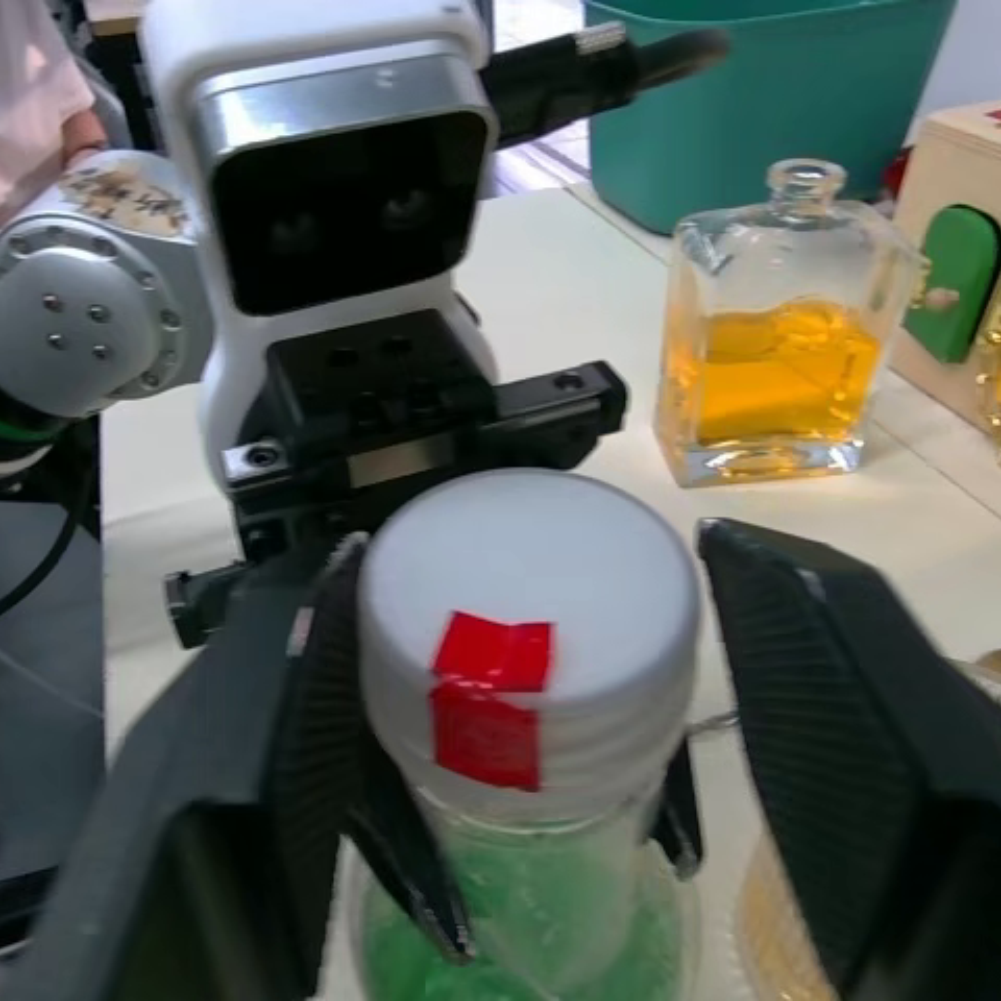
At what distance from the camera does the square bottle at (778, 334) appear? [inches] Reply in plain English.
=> The square bottle at (778, 334) sits 14in from the camera.
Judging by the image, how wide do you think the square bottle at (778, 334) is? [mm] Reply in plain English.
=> The estimated width of the square bottle at (778, 334) is 95mm.
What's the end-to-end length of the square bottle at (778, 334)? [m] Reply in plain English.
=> Measured end to end, the square bottle at (778, 334) is approximately 0.14m.
